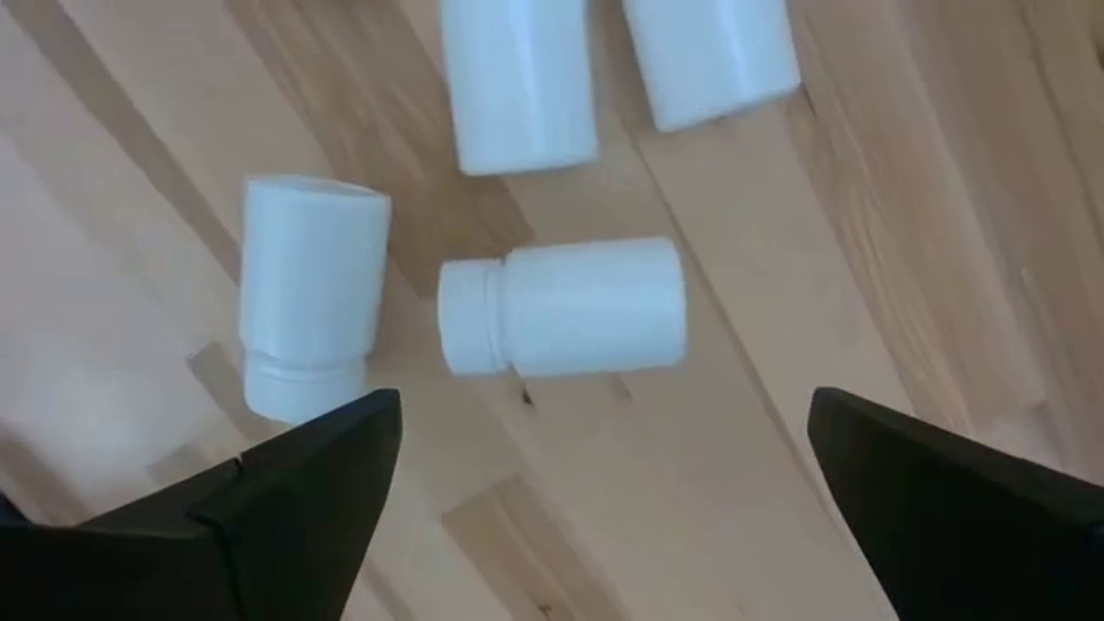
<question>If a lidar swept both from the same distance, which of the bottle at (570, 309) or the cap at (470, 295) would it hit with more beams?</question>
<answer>the bottle</answer>
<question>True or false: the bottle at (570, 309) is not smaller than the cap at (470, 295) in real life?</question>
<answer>true</answer>
